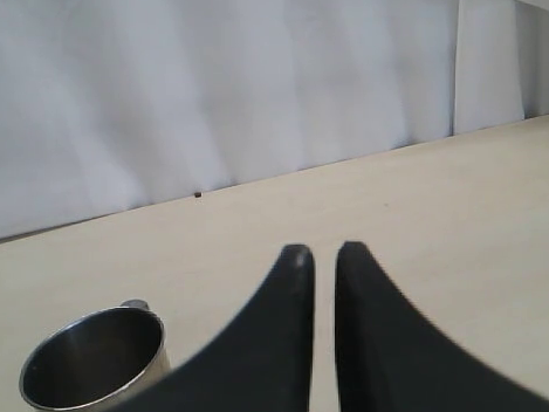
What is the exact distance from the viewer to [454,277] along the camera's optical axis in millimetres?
504

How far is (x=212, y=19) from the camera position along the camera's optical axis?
63.2 centimetres

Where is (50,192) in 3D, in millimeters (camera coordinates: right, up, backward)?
(-261, 17, -698)

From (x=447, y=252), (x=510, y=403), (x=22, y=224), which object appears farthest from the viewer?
(x=22, y=224)

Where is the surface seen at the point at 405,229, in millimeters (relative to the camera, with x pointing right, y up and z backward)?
(133, -24, -583)

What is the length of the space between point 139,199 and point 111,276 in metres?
0.15

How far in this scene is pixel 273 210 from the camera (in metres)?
0.67

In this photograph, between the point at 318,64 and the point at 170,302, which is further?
the point at 318,64

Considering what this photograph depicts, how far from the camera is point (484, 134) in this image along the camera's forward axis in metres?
0.76

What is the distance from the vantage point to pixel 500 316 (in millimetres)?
452

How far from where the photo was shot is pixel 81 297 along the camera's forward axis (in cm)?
57.4

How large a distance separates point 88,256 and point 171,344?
201mm

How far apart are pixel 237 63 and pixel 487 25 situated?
316 mm

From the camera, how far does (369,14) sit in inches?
26.09

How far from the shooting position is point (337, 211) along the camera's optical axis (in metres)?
0.64

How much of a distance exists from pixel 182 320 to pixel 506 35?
52.3cm

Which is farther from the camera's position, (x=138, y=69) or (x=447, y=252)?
(x=138, y=69)

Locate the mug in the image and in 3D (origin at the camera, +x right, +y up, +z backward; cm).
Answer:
(97,365), at (-11.8, -10.6, -41.0)
